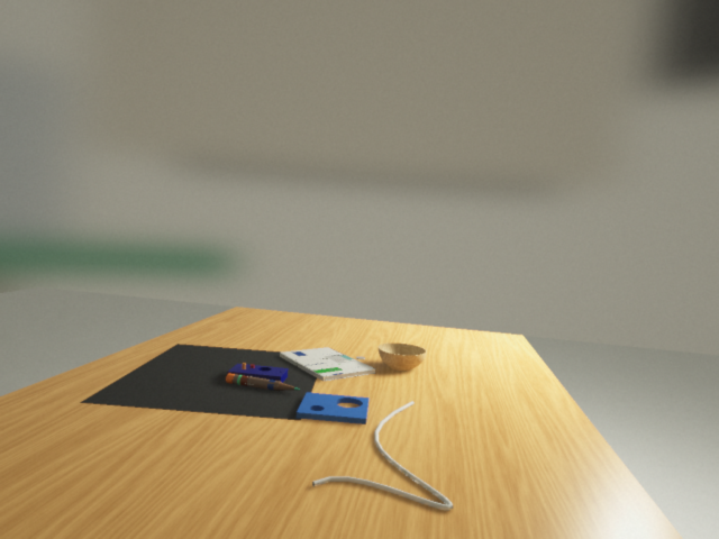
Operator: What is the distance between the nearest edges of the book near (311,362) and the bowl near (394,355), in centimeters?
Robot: 4
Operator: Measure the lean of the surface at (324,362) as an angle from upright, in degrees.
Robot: 90
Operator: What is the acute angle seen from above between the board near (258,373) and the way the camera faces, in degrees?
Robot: 85
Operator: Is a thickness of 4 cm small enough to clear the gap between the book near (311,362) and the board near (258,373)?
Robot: yes
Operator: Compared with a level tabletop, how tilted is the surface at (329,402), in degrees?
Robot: 1
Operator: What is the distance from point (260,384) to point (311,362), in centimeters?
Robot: 19
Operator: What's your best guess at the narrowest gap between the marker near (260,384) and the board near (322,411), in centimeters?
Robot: 2
